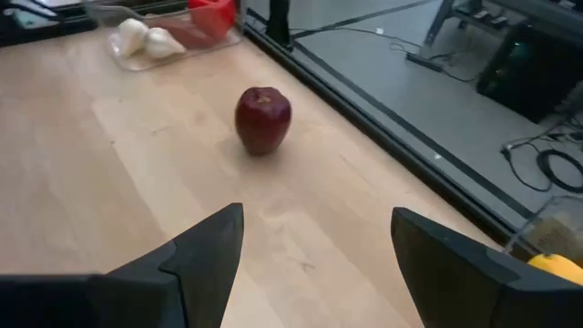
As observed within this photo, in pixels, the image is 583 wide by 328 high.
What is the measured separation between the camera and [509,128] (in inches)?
74.28

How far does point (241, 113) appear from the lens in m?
0.35

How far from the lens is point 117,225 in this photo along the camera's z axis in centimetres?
30.7

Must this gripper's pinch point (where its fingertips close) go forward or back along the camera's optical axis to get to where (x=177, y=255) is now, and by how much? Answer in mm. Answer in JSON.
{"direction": "back", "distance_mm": 43}

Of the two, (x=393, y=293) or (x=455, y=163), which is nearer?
(x=393, y=293)

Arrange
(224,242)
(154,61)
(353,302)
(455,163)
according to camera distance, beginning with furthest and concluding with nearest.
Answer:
(455,163) > (154,61) > (353,302) > (224,242)

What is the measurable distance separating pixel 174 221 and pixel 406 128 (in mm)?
1685

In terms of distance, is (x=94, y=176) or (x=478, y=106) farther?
(x=478, y=106)

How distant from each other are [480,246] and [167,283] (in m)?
0.07

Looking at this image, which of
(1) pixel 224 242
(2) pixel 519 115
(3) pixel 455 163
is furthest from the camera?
(2) pixel 519 115

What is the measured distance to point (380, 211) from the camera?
35.6 cm

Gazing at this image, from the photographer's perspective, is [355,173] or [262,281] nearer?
[262,281]

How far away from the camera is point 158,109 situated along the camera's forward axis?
0.43m

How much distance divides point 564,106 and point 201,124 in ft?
7.94

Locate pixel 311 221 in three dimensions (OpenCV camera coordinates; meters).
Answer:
(0.020, 0.065, 0.337)

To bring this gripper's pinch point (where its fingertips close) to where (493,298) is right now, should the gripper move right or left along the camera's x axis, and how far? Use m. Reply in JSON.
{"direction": "right", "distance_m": 0.030}

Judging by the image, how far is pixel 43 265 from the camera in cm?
27.4

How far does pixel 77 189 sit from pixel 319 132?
0.31 meters

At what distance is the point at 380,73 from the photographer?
213.8 cm

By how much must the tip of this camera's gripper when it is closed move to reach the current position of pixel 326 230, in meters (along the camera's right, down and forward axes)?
(0.025, 0.056, 0.223)

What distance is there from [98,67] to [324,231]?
442 millimetres

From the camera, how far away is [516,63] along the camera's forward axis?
1.89 meters

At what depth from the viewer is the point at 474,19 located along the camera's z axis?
2.30 metres

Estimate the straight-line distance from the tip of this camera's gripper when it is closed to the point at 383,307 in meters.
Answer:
0.23

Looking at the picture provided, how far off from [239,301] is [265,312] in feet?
0.09

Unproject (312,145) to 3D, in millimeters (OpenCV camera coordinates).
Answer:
(25, -27, 415)

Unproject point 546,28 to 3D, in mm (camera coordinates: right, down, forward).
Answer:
(1486, -803, 1736)
